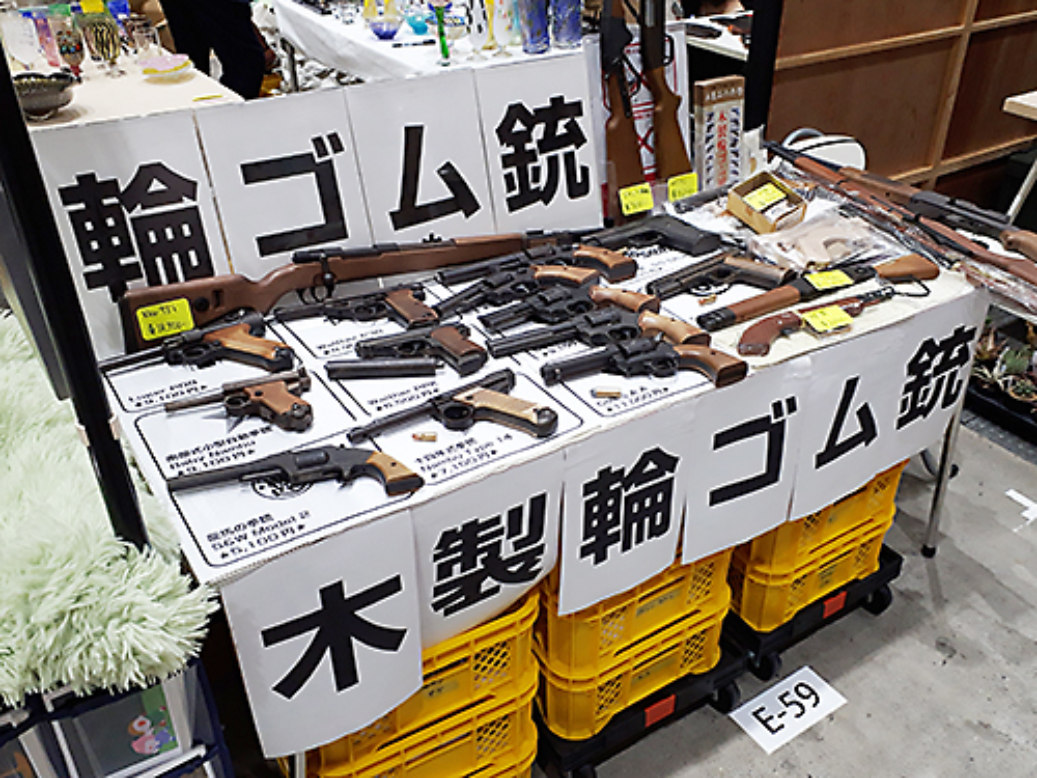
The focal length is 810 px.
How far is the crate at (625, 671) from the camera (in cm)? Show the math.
Endpoints: (538, 692), (720, 653)
Real span ≈ 29.9 cm
Apparent span = √((720 − 538)² + (692 − 653)²) = 186 px
Depth = focal length × real span / apparent span = 810 × 29.9 / 186 = 130.2 cm
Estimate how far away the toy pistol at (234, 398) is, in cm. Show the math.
Endpoints: (164, 410), (310, 379)
Real span ≈ 19.2 cm
Apparent span = √((310 − 164)² + (410 − 379)²) = 149 px
Depth = focal length × real span / apparent span = 810 × 19.2 / 149 = 104.4 cm
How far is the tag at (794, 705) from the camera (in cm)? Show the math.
Endpoints: (748, 736), (829, 683)
Real span ≈ 17.7 cm
Apparent span = √((829 − 748)² + (736 − 683)²) = 97 px
Depth = focal length × real span / apparent span = 810 × 17.7 / 97 = 147.8 cm
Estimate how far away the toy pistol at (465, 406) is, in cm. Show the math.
Endpoints: (347, 433), (557, 427)
Real span ≈ 25.9 cm
Apparent span = √((557 − 347)² + (433 − 427)²) = 210 px
Depth = focal length × real span / apparent span = 810 × 25.9 / 210 = 99.9 cm
